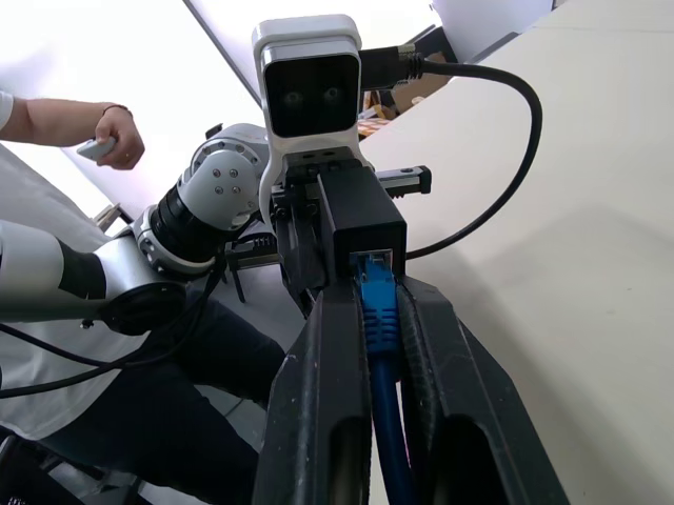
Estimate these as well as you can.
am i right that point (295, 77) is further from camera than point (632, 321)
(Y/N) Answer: N
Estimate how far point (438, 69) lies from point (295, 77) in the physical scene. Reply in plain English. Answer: I get 7.4 centimetres.
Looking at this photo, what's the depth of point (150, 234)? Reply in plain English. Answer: I'd say 30.7 centimetres.
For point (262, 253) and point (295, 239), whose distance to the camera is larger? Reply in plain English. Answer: Point (262, 253) is further away.
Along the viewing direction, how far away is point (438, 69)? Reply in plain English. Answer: About 19.0 centimetres from the camera.
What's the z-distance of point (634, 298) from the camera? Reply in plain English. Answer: I'd estimate 20.8 centimetres.
